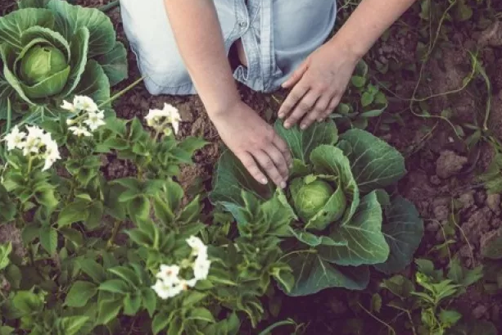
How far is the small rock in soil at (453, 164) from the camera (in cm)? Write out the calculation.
Edge pixels: (435, 162), (468, 162)
Physical span: about 9.3 cm
Span in pixels = 468 - 435 = 33 px
Focal length: about 790 px
Distance = focal length * physical span / span in pixels = 790 * 9.3 / 33 = 222.6 cm
